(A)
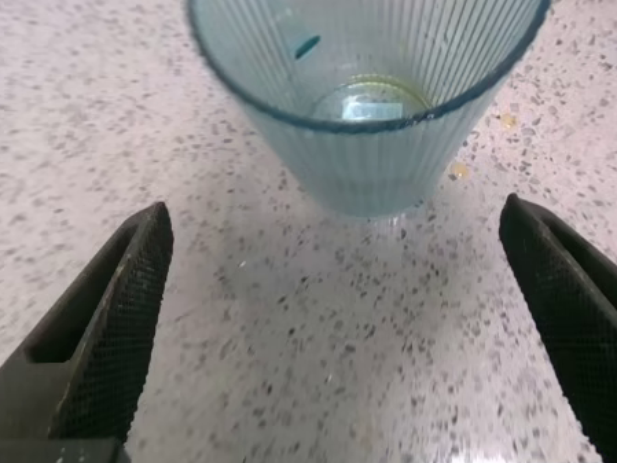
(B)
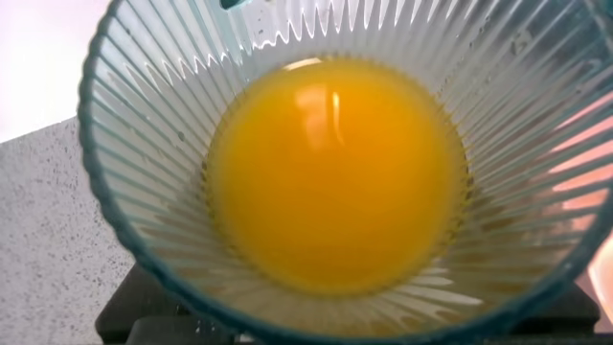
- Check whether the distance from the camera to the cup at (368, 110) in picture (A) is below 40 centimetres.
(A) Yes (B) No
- (A) Yes
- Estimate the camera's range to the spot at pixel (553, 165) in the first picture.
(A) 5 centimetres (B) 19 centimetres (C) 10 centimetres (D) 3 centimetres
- (B) 19 centimetres
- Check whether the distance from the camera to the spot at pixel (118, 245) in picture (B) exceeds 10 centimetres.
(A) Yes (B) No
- (A) Yes
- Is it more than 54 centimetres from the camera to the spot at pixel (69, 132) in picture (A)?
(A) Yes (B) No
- (B) No
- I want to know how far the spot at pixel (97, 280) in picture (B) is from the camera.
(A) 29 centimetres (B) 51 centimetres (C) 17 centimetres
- (A) 29 centimetres
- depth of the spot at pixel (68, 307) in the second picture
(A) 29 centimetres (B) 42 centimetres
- (A) 29 centimetres
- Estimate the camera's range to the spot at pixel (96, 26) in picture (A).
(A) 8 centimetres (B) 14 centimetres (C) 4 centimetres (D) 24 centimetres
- (D) 24 centimetres
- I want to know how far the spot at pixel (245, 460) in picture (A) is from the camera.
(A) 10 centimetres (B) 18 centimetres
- (B) 18 centimetres
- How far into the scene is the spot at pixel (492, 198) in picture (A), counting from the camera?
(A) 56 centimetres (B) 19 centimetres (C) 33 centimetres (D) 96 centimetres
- (B) 19 centimetres
